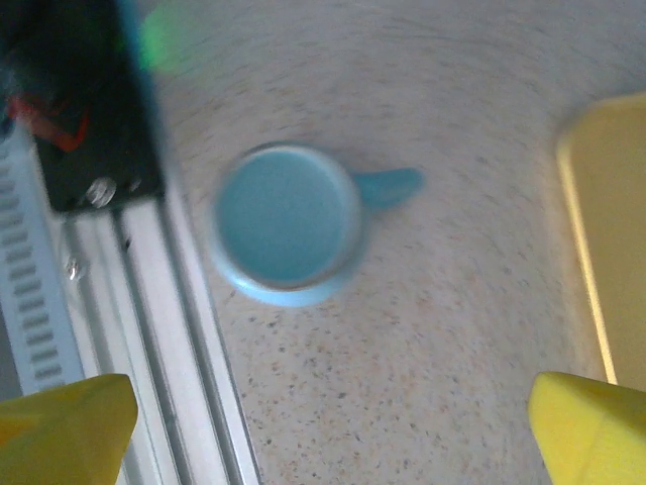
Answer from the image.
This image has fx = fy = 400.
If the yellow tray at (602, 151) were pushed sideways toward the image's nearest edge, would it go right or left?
right
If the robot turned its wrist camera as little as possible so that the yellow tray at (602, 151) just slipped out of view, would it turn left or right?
left
